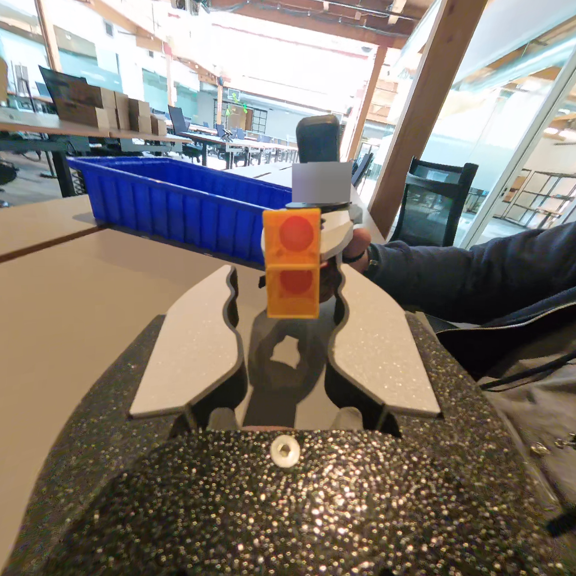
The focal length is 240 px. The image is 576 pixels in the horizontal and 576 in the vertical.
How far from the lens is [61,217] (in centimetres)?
44.4

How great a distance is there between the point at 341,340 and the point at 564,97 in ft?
11.285

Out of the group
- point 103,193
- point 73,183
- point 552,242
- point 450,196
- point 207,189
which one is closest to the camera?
point 552,242

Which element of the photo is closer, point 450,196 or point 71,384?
point 71,384

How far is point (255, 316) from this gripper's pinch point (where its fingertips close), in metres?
0.182

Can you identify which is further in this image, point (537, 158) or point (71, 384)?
point (537, 158)

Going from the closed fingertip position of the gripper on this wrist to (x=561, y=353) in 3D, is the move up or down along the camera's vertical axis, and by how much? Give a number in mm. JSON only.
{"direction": "down", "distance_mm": 83}

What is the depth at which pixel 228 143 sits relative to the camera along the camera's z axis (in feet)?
12.406

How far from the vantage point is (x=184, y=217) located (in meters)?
0.426

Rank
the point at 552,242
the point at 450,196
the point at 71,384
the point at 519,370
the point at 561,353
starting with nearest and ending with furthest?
the point at 71,384 → the point at 561,353 → the point at 519,370 → the point at 552,242 → the point at 450,196

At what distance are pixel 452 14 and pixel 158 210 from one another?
5.715ft

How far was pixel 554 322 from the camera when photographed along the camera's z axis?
10.99 inches

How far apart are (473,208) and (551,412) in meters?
3.631

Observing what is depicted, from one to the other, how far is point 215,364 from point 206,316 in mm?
23

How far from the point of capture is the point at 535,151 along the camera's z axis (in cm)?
314.1

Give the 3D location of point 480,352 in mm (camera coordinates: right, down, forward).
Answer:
(277, 93, 347)

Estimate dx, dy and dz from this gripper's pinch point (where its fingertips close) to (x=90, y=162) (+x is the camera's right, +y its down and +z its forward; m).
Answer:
(-0.363, -0.220, 0.302)

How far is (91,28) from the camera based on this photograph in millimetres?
4826

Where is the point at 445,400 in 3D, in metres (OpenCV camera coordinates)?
(0.041, 0.029, 0.062)

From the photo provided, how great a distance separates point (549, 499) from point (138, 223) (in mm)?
626

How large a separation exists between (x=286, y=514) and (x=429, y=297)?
437mm

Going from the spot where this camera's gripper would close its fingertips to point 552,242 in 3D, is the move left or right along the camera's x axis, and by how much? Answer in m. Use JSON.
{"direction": "right", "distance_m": 0.358}

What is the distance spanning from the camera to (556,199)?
10.610ft

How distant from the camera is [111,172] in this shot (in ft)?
1.316

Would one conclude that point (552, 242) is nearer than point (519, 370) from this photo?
No

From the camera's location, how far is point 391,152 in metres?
1.491

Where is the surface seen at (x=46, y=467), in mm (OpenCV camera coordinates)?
(-51, 38, 51)
